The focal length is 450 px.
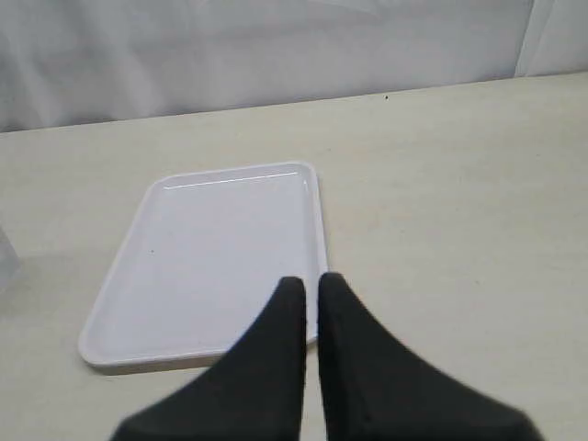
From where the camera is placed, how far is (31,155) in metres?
0.662

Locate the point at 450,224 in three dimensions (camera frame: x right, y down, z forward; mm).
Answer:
(140, 20, 404)

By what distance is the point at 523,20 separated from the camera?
0.626 meters

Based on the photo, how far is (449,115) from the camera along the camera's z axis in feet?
1.963

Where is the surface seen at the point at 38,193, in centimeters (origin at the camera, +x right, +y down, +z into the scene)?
(-31.1, -1.1, 55.8)

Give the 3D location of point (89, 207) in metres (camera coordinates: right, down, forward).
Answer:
(-0.229, 0.005, 0.514)

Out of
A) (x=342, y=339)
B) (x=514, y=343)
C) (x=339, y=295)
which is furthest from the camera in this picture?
(x=514, y=343)

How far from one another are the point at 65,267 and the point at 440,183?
37.3 centimetres

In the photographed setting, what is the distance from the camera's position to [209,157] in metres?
0.584

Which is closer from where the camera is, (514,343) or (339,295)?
(339,295)

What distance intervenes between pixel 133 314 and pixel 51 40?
523 mm

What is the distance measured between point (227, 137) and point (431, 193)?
30.3 cm

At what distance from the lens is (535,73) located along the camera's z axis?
664mm

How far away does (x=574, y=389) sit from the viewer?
26.8cm

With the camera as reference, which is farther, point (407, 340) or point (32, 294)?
point (32, 294)

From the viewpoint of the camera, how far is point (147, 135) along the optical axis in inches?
26.43

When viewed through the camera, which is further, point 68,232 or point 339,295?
point 68,232

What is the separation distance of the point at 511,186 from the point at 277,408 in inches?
17.38

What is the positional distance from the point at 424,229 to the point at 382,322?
11.5 cm

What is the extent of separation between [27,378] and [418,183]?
0.378 metres

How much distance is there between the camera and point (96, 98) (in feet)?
2.426

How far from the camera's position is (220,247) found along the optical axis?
1.379ft

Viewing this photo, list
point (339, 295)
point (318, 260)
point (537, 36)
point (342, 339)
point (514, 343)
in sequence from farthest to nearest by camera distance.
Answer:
1. point (537, 36)
2. point (318, 260)
3. point (514, 343)
4. point (339, 295)
5. point (342, 339)
